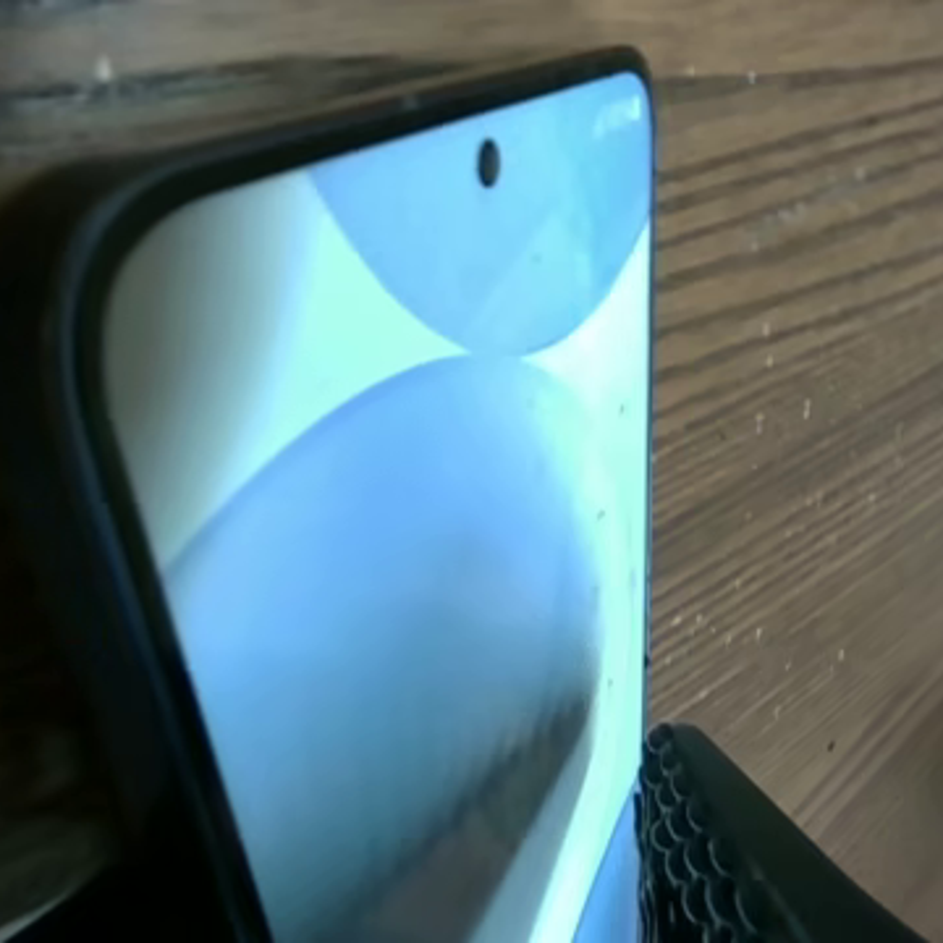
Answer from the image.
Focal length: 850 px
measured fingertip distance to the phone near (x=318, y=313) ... 2in
